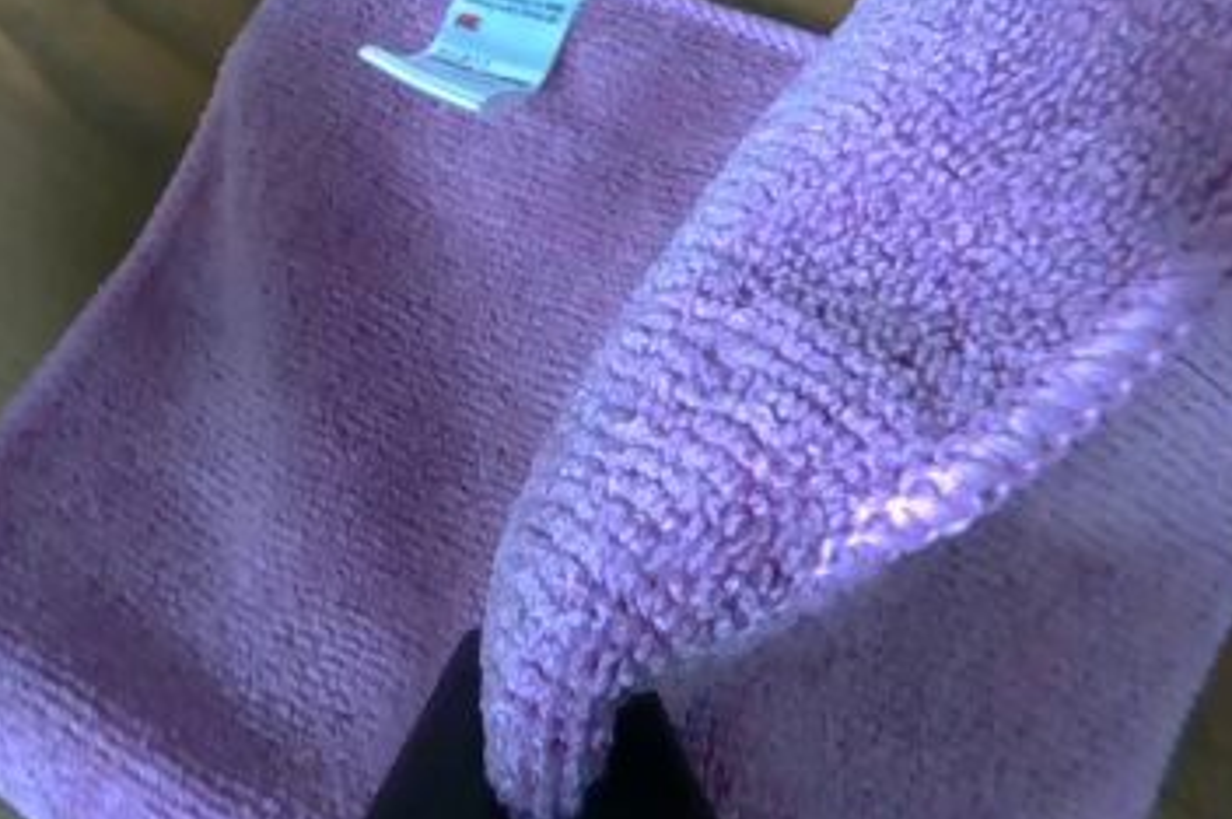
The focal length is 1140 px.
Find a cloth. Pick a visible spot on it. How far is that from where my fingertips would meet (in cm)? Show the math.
Where the fingertips would meet: at (533, 720), depth ≈ 9.5 cm
Cloth: at (705, 323), depth ≈ 9.8 cm
Ahead = object depth − fingertip depth = 9.8 − 9.5 = 0.3 cm
Right of the fingertips ≈ 1.5 cm
Down from the fingertips ≈ -3.3 cm
Straight-line distance = √(ahead² + right² + down²) = √(0.3² + 1.5² + (-3.3)²) = 3.6 cm
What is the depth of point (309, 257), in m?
0.18
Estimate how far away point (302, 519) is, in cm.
16.2
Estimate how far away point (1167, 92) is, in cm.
10.3
